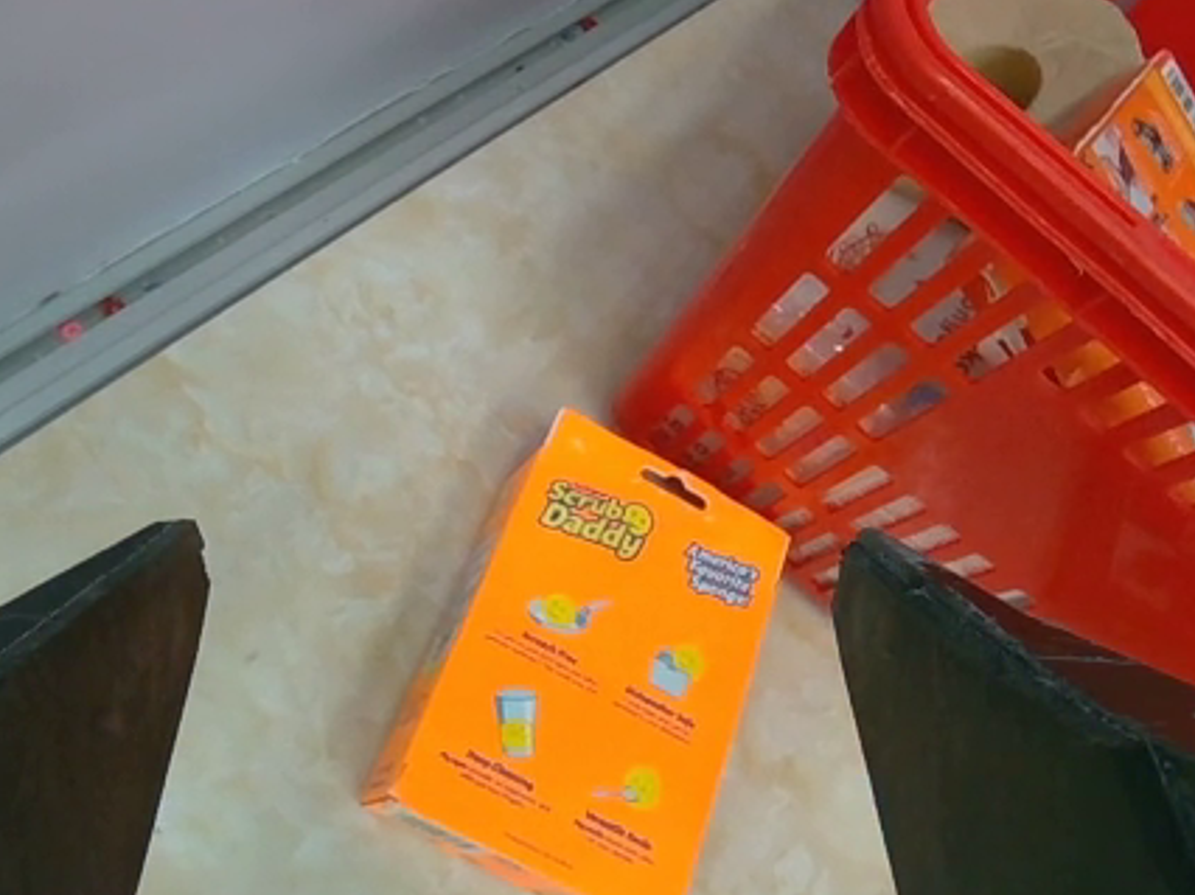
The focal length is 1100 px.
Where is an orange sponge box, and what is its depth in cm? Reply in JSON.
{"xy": [568, 722], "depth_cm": 35.6}
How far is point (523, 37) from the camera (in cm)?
57.4
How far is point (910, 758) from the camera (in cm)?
11.8
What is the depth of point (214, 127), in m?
0.436
